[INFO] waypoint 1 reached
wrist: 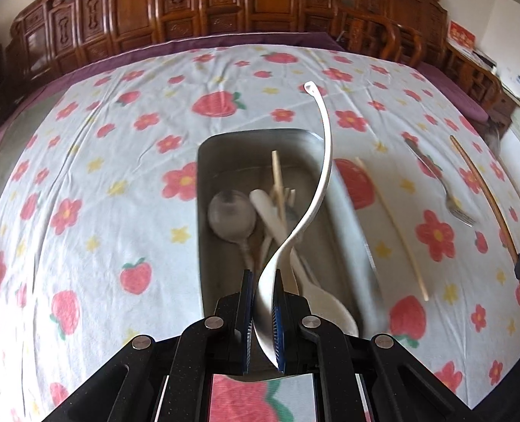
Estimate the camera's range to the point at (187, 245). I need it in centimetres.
21.4 centimetres
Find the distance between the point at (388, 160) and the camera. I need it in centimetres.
28.7 centimetres
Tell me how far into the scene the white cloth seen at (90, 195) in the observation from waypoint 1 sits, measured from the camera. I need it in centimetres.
24.2 centimetres
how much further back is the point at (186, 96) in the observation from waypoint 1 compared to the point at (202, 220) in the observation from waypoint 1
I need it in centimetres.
17.2 centimetres
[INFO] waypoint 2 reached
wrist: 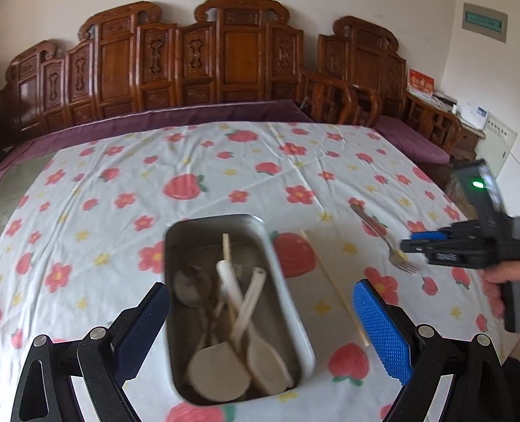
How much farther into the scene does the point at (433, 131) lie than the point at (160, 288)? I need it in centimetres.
101.4 centimetres
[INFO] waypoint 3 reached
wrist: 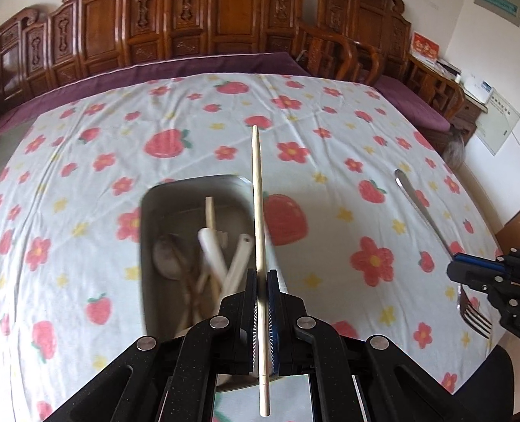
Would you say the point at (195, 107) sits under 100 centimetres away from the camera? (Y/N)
Y
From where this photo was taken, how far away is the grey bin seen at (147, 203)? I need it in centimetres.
23.2 centimetres
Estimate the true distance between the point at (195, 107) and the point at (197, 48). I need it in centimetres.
82.1 centimetres
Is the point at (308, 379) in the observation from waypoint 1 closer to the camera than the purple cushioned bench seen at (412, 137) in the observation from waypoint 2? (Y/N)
Y
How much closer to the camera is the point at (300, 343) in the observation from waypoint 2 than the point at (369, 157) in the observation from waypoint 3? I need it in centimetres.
21.0 centimetres
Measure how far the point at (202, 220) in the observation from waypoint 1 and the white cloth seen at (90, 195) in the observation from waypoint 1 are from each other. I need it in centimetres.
18.2 centimetres
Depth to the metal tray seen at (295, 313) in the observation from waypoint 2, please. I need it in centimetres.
19.7 centimetres
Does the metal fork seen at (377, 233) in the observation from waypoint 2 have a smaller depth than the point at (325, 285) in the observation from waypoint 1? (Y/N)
N
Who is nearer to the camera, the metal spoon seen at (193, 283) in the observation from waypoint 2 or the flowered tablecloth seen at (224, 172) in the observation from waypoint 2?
the metal spoon
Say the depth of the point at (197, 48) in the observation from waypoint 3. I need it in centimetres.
95.1 centimetres
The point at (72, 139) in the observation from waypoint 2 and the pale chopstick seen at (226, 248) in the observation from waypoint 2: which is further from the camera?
the point at (72, 139) in the observation from waypoint 2
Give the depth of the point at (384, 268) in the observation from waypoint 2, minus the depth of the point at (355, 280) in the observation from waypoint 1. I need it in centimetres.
12.6 centimetres
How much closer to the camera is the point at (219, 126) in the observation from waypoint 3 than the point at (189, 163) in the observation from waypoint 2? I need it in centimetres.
7.3 centimetres
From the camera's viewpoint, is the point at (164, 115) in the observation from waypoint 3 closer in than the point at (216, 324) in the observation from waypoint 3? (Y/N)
N
